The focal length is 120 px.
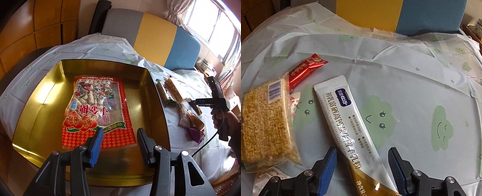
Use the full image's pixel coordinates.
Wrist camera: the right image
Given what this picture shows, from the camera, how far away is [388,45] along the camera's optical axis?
0.216 metres

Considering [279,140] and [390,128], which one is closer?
[279,140]

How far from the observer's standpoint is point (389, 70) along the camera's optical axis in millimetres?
179

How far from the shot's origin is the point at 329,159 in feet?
0.295

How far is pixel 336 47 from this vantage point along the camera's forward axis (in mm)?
201

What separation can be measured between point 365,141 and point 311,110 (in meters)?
0.077

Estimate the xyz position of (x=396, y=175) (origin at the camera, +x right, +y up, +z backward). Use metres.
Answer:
(0.029, -0.062, -0.078)

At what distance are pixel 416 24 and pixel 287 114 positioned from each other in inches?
28.97

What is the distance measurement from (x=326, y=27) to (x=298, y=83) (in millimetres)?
414

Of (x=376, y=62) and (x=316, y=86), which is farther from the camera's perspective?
(x=376, y=62)

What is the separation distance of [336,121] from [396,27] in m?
0.685

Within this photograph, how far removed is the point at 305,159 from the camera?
0.110 metres

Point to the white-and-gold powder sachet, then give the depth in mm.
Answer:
[349,128], 127 mm

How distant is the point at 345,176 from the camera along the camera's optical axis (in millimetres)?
105

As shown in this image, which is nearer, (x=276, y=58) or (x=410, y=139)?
(x=410, y=139)

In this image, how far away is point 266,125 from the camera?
3.64 inches

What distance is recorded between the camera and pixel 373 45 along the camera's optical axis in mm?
211

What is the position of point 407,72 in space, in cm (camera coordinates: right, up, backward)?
(7.4, 4.3, -18.1)
